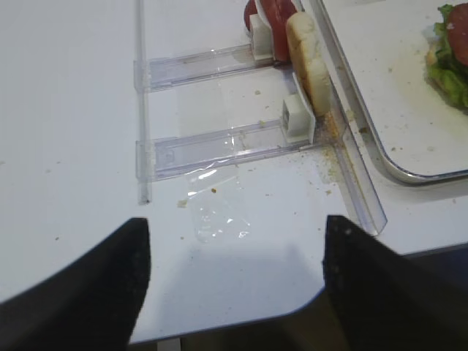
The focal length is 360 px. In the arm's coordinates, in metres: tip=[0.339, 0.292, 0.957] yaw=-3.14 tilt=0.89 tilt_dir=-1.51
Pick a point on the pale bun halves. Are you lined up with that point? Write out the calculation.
Pale bun halves: pixel (311, 63)
Where the gripper would land, going straight down: (251, 302)
Gap right in the image ≈ 0.048 m
Gap up in the image ≈ 0.147 m
Image right, in the arm's axes = (cos(yaw), sin(yaw)) = (cos(-3.14), sin(-3.14)) = (-1.000, -0.002)
Image up, in the arm's axes = (-sin(yaw), cos(yaw)) = (0.002, -1.000)
Move = gap right * image right + gap up * image up = 0.048 * (-1.000, -0.002) + 0.147 * (0.002, -1.000) = (-0.048, -0.147) m
Target = tip + move = (0.339, 0.292) + (-0.048, -0.147) = (0.291, 0.145) m
Distance to move = sqrt((-0.048)^2 + (-0.147)^2) = 0.155 m
Lined up (within 0.02 m)? 0.155 >= 0.02, so no
